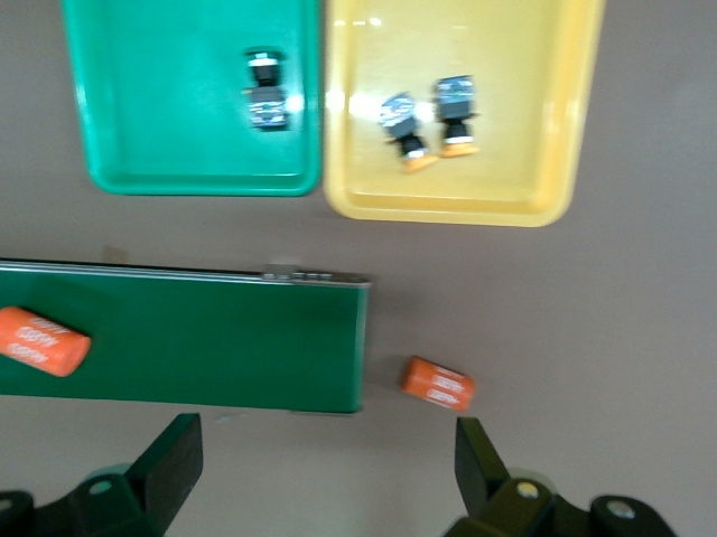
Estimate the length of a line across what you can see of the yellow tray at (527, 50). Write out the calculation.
True size: about 27.8 cm
Opposite edges: (327, 110), (585, 113)
Size in pixels = sqrt((585 - 327)^2 + (113 - 110)^2) = 258 px
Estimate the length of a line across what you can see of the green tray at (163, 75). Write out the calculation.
True size: about 25.4 cm
Opposite edges: (76, 97), (320, 97)
Size in pixels = 320 - 76 = 244 px
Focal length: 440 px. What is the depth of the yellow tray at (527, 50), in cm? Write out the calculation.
Distance from the camera = focal length * true size / size in pixels = 440 * 27.8 / 258 = 47.4 cm
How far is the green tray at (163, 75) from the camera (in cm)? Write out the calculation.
Distance from the camera = focal length * true size / size in pixels = 440 * 25.4 / 244 = 45.8 cm
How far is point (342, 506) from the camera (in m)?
0.609
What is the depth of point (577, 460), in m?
0.587
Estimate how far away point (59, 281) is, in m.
0.456
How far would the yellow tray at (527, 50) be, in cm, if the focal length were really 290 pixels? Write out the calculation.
Distance from the camera = focal length * true size / size in pixels = 290 * 27.8 / 258 = 31.2 cm
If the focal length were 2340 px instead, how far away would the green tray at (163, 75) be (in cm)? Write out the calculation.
Distance from the camera = focal length * true size / size in pixels = 2340 * 25.4 / 244 = 243.6 cm
